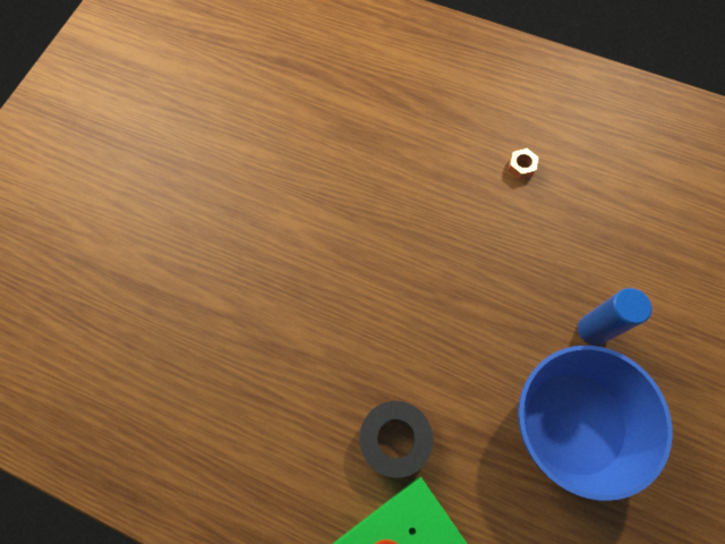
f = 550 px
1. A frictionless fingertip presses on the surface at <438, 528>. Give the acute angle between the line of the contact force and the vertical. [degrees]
approximately 0 degrees
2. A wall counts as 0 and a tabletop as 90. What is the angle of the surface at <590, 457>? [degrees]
approximately 90 degrees
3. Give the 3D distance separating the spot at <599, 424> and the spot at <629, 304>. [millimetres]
approximately 119 millimeters
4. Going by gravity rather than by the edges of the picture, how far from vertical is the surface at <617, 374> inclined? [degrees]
approximately 17 degrees
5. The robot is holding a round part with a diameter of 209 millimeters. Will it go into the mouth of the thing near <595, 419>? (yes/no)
no
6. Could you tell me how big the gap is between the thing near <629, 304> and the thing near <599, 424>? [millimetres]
approximately 14 millimeters
